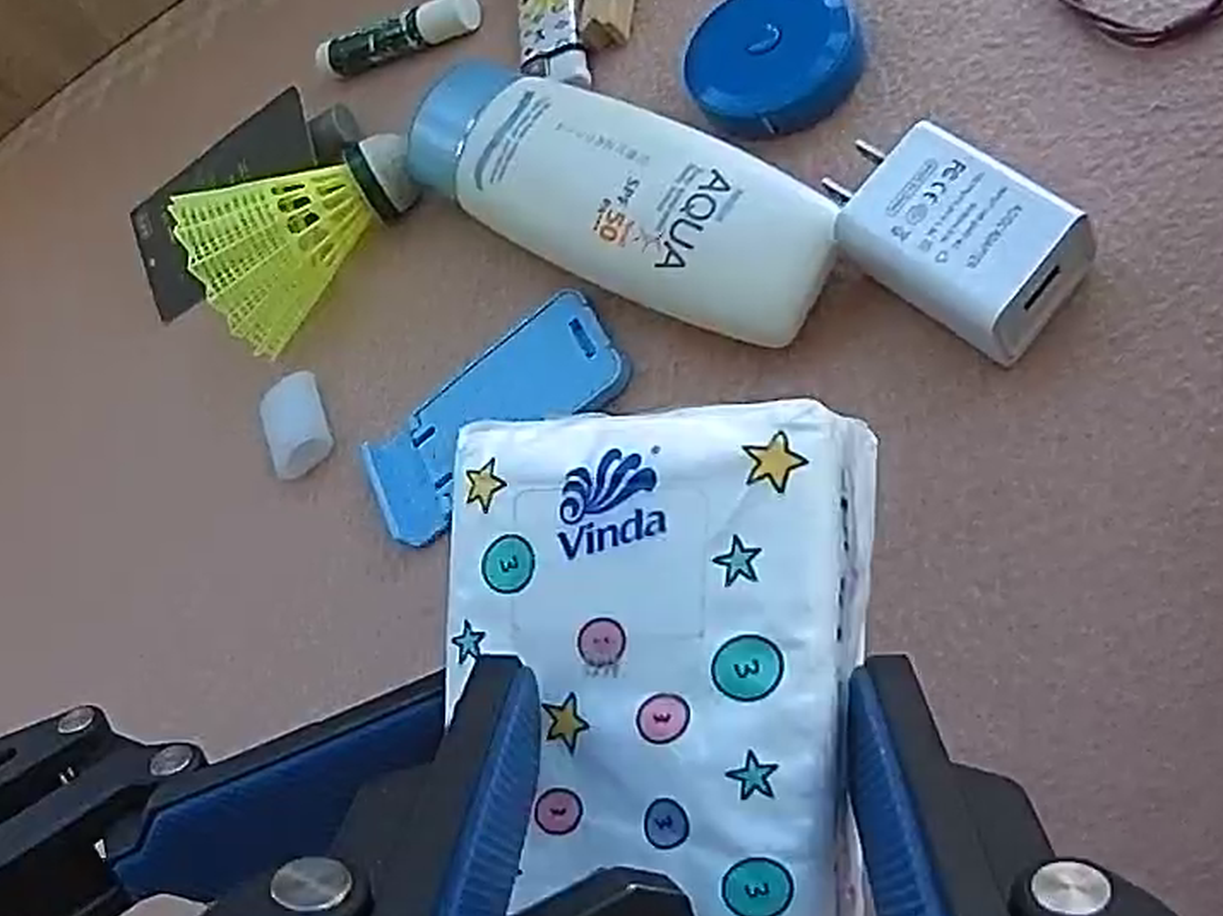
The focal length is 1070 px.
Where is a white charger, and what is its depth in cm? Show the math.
Pixel: (942, 226)
Opposite edges: (872, 173), (1061, 302)
Size in pixels = √((1061 − 872)² + (302 − 173)²) = 229 px
True size ≈ 5.0 cm
Distance from the camera = focal length × true size ÷ size in pixels = 1070 × 5.0 ÷ 229 = 23.4 cm
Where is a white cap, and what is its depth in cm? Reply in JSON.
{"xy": [297, 427], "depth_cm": 30.7}
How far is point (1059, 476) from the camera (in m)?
0.209
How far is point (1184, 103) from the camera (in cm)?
22.4
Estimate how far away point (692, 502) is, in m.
0.124
